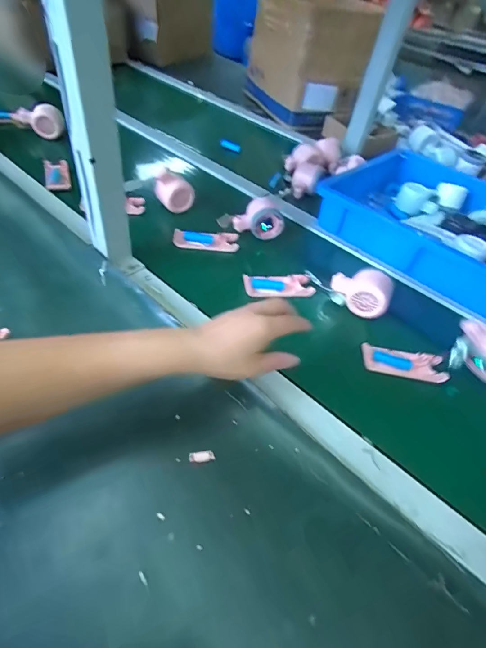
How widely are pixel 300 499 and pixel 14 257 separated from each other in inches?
19.36

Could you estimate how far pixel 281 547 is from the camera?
31.5 cm

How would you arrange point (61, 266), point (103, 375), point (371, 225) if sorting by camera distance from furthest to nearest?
point (371, 225) > point (61, 266) > point (103, 375)

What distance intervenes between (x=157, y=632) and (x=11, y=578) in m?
0.12

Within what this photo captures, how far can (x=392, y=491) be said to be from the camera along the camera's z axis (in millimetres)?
361

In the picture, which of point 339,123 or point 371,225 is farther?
point 339,123

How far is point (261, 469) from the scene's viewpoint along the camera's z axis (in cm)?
35.7

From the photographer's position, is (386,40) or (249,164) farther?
(249,164)

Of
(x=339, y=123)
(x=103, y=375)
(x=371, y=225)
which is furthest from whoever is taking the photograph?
(x=339, y=123)

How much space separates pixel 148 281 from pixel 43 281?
0.14 metres

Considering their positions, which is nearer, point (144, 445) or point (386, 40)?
point (144, 445)

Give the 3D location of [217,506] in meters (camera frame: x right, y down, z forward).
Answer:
(-0.023, 0.169, 0.329)

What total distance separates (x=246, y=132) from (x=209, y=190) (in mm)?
278

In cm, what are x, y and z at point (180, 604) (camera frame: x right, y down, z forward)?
(-4.9, 22.1, 28.0)

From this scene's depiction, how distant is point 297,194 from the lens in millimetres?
740

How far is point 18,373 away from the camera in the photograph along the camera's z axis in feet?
0.90

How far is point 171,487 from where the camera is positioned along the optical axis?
334 mm

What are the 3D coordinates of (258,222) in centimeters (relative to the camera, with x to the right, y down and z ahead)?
(2.6, -17.3, 60.8)

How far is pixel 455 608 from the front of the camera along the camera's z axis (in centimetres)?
29.7

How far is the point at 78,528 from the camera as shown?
0.30 meters

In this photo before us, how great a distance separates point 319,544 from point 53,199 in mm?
661

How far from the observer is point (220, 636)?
270 mm

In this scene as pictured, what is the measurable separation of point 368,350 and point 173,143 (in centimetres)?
74.6
